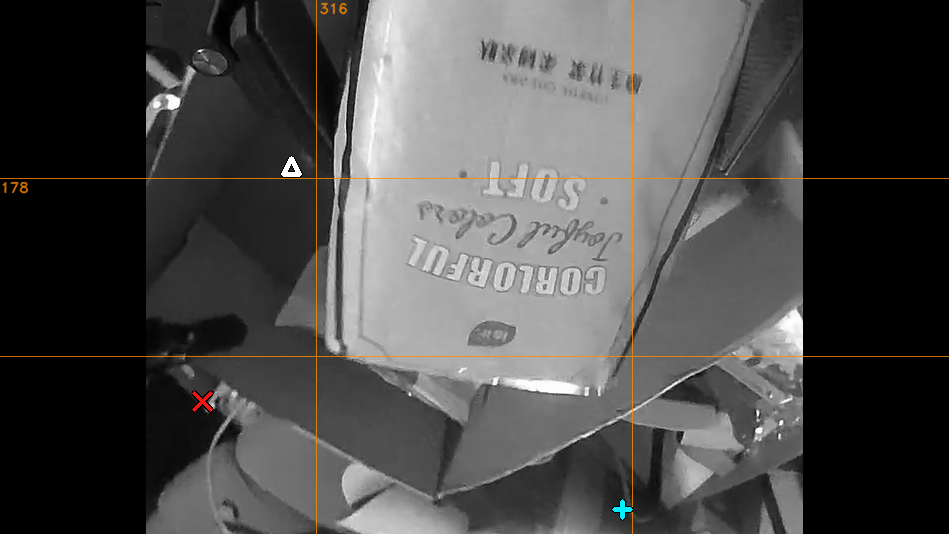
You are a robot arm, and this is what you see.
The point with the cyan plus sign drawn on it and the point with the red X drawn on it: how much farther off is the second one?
about 108 mm
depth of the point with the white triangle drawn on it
about 289 mm
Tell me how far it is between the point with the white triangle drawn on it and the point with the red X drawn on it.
about 700 mm
